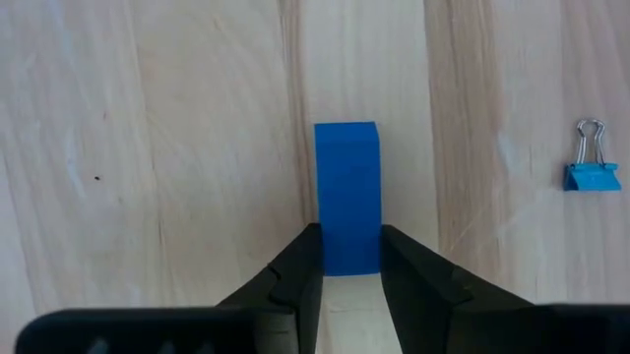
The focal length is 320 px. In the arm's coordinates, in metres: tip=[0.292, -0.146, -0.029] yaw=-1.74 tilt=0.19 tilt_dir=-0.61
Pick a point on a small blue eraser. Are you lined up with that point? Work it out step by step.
Small blue eraser: at (346, 187)
Going straight down, the gripper lands at: (346, 235)
Offset right in the image ≈ -0.003 m
Offset up in the image ≈ 0.021 m
Image right, in the arm's axes = (cos(yaw), sin(yaw)) = (cos(-1.74), sin(-1.74)) = (-0.168, -0.986)
Image up, in the arm's axes = (-sin(yaw), cos(yaw)) = (0.986, -0.168)
Move = offset right × image right + offset up × image up = -0.003 × (-0.168, -0.986) + 0.021 × (0.986, -0.168) = (0.021, -0.001) m
Target = tip + move = (0.292, -0.146) + (0.021, -0.001) = (0.313, -0.147) m
Length of the move = √(0.021² + (-0.001)²) = 0.021 m
Lined up (within 0.02 m)? 0.021 ≥ 0.02, so no
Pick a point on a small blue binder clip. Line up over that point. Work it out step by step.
Small blue binder clip: at (593, 169)
Going straight down, the gripper lands at: (346, 235)
Offset right in the image ≈ 0.069 m
Offset up in the image ≈ 0.025 m
Image right, in the arm's axes = (cos(yaw), sin(yaw)) = (cos(-1.74), sin(-1.74)) = (-0.168, -0.986)
Image up, in the arm's axes = (-sin(yaw), cos(yaw)) = (0.986, -0.168)
Move = offset right × image right + offset up × image up = 0.069 × (-0.168, -0.986) + 0.025 × (0.986, -0.168) = (0.013, -0.072) m
Target = tip + move = (0.292, -0.146) + (0.013, -0.072) = (0.305, -0.218) m
Length of the move = √(0.013² + (-0.072)²) = 0.073 m
Lined up before the move (within 0.02 m)? 0.073 ≥ 0.02, so no
